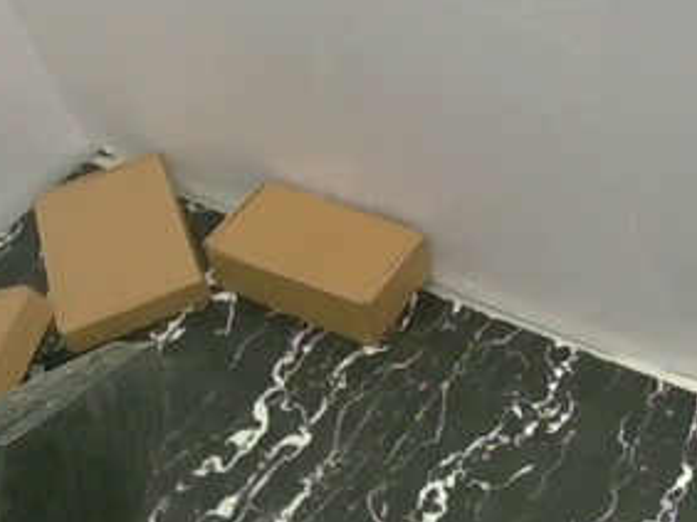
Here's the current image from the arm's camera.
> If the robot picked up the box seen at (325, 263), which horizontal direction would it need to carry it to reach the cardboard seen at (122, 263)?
left
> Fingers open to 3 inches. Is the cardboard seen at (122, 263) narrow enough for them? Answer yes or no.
no
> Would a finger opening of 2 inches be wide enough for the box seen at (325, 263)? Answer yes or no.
no
